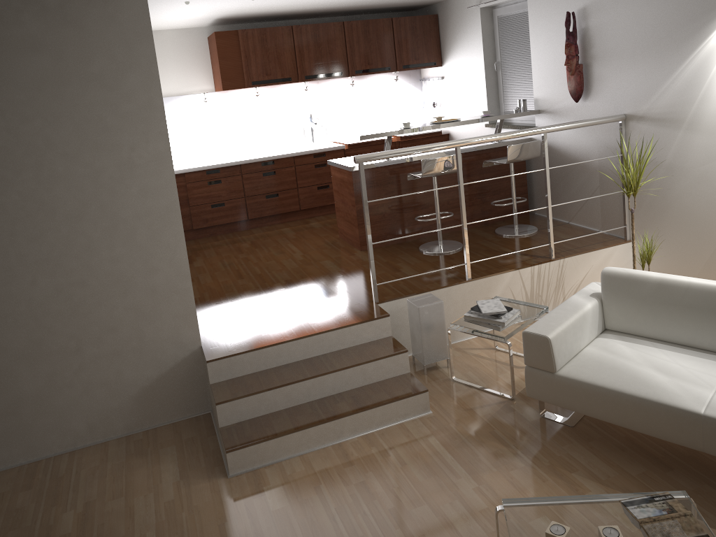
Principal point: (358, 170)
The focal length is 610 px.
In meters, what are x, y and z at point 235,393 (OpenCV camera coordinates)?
(-0.71, 1.29, 3.55)

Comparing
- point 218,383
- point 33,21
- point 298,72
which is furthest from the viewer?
point 298,72

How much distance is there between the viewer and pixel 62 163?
11.5ft

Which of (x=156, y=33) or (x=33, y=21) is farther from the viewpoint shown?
(x=156, y=33)

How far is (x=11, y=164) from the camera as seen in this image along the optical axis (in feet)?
11.2

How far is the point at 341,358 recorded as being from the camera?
3.84 meters

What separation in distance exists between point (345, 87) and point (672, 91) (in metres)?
4.21

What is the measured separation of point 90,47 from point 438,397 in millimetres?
2960

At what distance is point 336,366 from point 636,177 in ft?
7.80

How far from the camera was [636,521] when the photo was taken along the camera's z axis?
228 cm

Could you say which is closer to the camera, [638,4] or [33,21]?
[33,21]

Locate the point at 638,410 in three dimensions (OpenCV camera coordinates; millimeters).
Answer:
(1341, 1151, 2933)

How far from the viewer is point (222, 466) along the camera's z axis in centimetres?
338

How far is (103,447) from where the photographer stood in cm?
368

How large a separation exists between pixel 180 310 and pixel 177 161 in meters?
3.66

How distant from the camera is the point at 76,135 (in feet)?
11.6

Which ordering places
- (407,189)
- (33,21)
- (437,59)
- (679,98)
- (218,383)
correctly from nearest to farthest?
(33,21)
(218,383)
(679,98)
(407,189)
(437,59)

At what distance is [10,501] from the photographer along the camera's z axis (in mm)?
3268

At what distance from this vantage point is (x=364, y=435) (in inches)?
138

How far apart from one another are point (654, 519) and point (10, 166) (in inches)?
138

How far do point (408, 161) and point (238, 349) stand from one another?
100 inches

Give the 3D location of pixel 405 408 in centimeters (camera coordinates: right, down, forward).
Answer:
(28, 140, 361)

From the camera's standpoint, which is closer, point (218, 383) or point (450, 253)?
point (218, 383)
